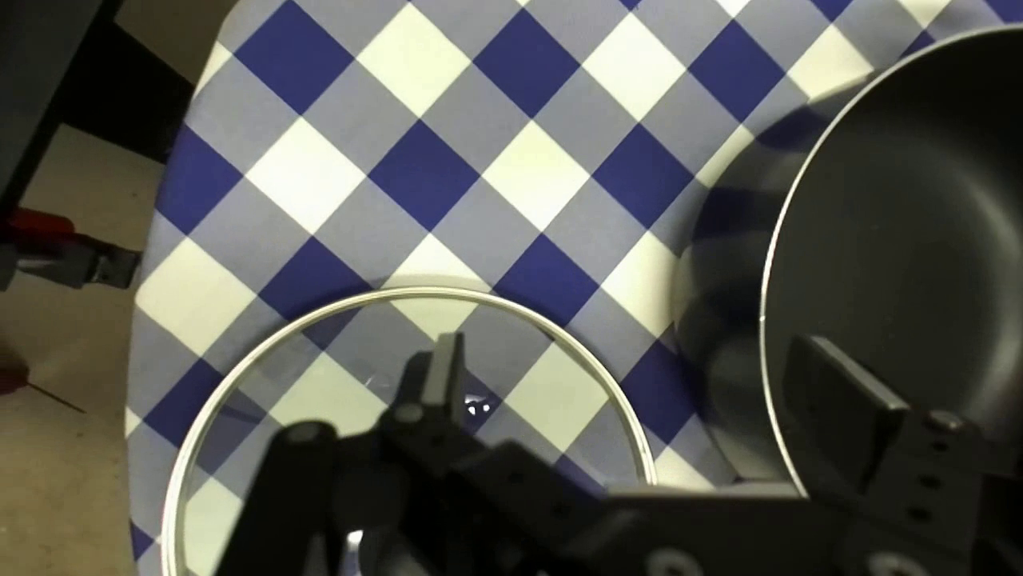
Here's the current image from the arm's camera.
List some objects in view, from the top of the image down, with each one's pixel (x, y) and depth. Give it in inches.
1. blue checkered tablecloth: [556, 158], 12.4 in
2. black cooking pot: [896, 241], 13.2 in
3. glass pot lid: [529, 382], 12.4 in

